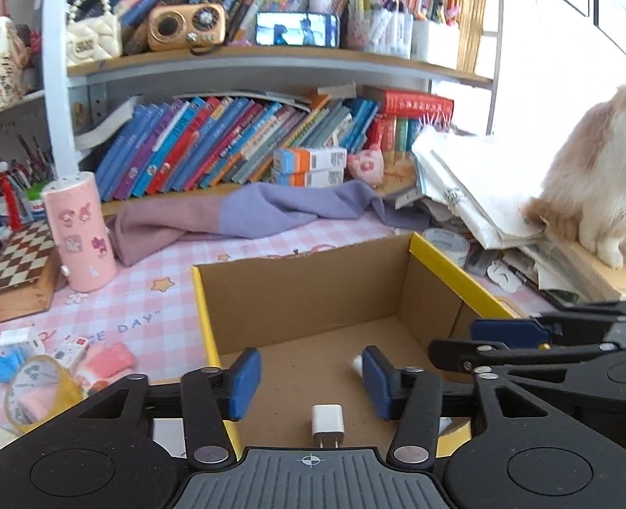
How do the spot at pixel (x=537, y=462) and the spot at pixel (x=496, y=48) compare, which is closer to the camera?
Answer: the spot at pixel (x=537, y=462)
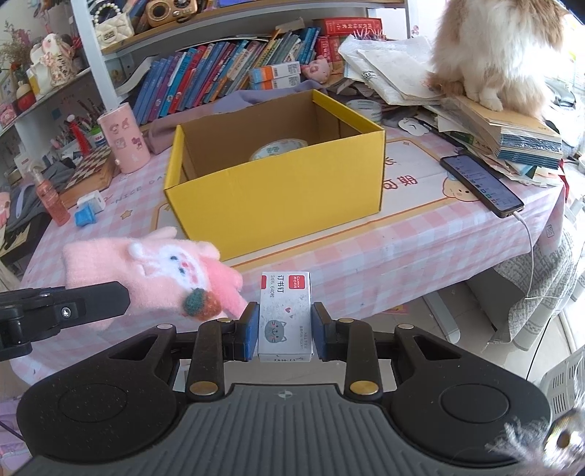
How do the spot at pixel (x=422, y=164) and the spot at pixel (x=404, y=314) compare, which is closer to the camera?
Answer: the spot at pixel (x=422, y=164)
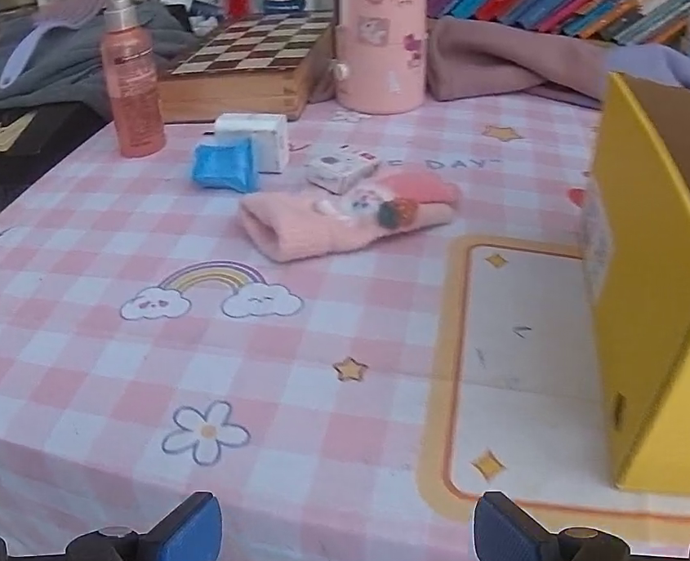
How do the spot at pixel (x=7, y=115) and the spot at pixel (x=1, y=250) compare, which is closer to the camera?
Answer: the spot at pixel (x=1, y=250)
